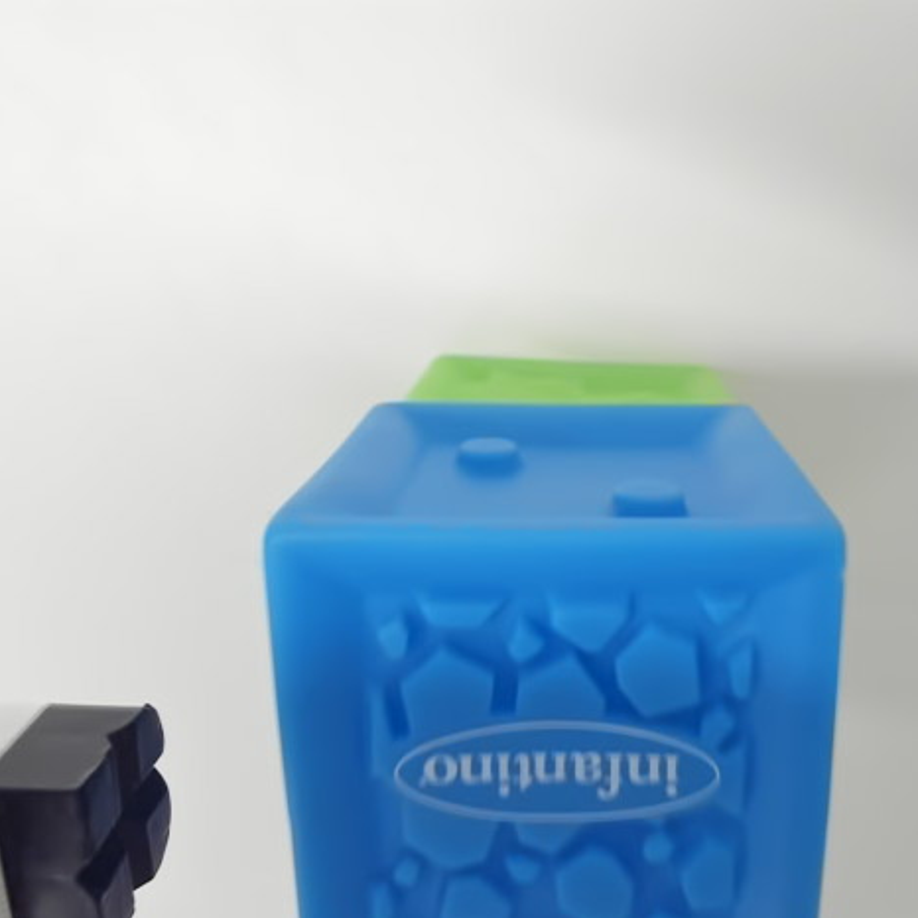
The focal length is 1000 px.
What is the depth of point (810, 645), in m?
0.094
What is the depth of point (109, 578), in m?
0.203
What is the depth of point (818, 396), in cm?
19.1
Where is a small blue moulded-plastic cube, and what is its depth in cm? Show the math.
Position in the image: (558, 619)
Endpoints: (276, 674), (836, 674)
Size in pixels = 836 − 276 = 560 px
True size ≈ 5.3 cm
Distance from the camera = focal length × true size ÷ size in pixels = 1000 × 5.3 ÷ 560 = 9.5 cm
